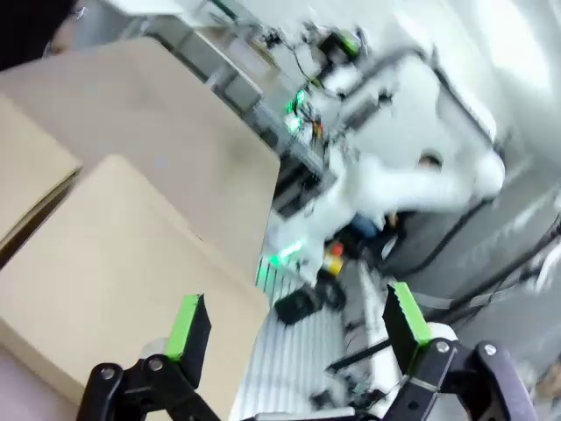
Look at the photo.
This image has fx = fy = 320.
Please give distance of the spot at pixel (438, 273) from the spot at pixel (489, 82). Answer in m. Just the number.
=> 1.967
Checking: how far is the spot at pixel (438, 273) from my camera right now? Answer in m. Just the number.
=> 2.612
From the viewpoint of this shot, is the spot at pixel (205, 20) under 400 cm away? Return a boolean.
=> True
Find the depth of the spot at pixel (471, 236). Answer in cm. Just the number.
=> 260.2
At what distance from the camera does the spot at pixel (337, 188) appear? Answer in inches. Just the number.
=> 34.8
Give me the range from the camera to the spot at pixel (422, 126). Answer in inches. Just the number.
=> 116.9
